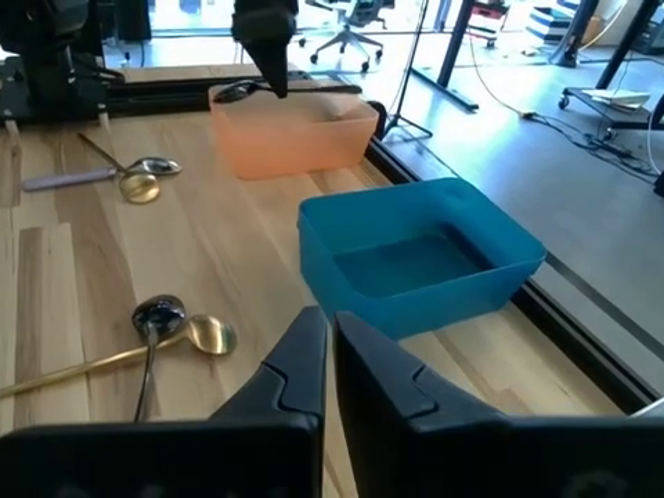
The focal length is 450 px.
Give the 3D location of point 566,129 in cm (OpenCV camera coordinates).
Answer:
(150.2, -77.2, 300.6)

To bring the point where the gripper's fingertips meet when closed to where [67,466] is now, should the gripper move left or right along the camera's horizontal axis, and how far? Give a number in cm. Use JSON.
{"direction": "left", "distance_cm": 2.2}

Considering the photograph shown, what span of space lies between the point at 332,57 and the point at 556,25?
7.184ft

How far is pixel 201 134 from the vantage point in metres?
0.58

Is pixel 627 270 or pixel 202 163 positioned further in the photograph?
pixel 627 270

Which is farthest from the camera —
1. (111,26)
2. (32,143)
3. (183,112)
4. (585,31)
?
(585,31)

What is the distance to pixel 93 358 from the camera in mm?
309

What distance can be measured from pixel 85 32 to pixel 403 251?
0.76m

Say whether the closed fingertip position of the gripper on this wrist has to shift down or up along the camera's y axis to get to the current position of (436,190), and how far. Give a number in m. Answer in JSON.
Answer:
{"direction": "up", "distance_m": 0.077}

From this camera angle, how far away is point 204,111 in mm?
631

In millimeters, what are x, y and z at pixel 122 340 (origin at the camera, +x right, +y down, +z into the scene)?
(-157, 69, 324)

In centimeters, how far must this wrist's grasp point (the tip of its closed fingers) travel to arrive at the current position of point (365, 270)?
31.9

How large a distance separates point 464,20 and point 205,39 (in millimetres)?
1831

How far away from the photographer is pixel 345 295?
325mm

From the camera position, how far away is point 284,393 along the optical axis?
6.4 cm

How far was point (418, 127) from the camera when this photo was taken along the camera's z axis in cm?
275.2

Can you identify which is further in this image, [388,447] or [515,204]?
[515,204]

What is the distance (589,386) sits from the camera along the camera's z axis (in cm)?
36.5

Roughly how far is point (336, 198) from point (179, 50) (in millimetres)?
3131

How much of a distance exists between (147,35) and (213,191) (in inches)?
123.28

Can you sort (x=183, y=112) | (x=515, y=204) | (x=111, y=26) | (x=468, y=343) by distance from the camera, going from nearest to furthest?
(x=468, y=343), (x=183, y=112), (x=515, y=204), (x=111, y=26)

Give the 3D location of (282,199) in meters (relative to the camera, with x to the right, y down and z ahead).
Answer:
(-0.056, -0.055, 0.497)

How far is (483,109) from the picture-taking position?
310.4cm

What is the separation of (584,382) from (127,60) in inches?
122.93

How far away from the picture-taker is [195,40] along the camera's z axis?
3.22 meters

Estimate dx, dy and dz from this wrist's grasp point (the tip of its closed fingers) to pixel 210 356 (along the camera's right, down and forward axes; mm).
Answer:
(-92, 61, 219)

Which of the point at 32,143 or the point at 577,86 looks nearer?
the point at 32,143
